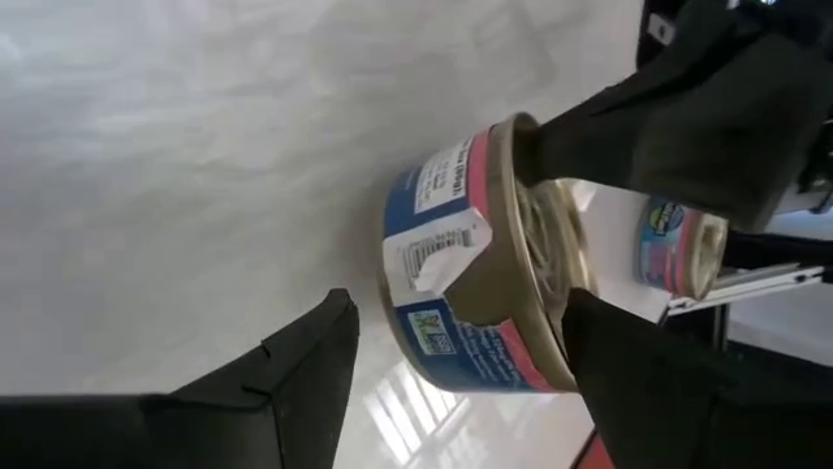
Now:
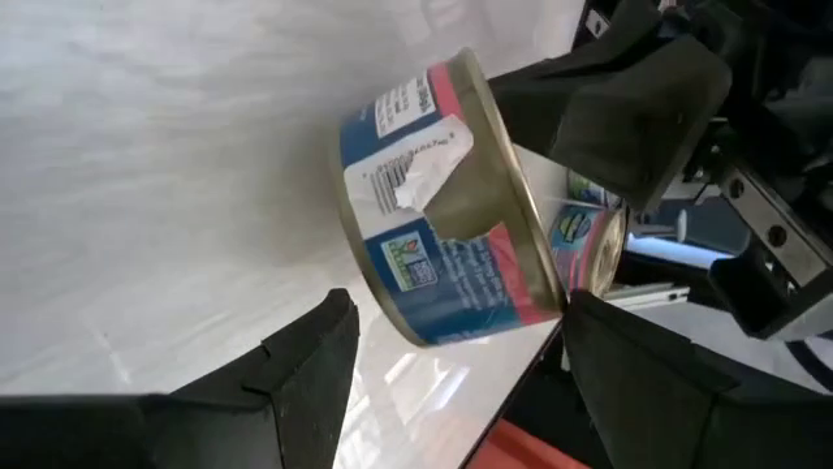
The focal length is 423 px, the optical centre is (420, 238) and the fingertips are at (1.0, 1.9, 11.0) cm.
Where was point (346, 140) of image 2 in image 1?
[390, 207]
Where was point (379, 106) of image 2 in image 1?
[423, 175]
